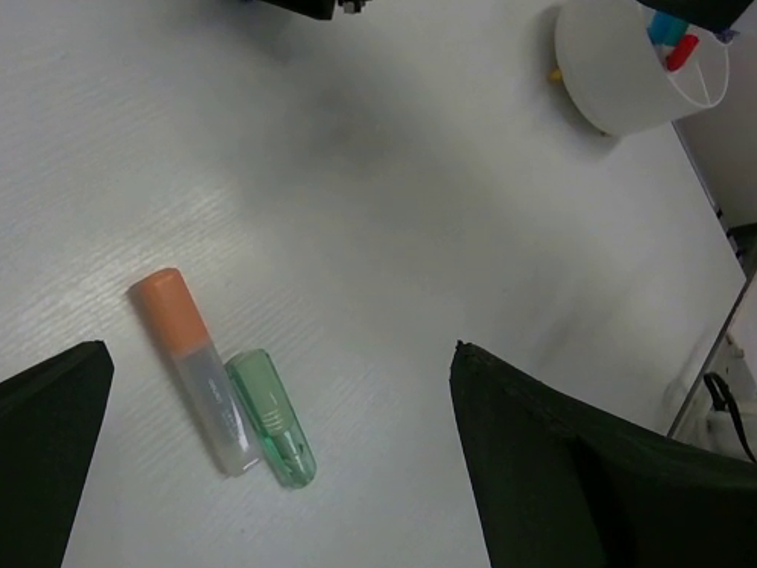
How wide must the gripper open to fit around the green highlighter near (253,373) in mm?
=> 24 millimetres.
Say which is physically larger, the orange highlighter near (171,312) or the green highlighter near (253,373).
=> The orange highlighter.
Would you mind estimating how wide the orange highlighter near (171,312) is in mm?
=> 22 millimetres.
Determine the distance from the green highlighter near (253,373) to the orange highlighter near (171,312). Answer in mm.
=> 59 millimetres.
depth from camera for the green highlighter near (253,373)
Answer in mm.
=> 334 millimetres.
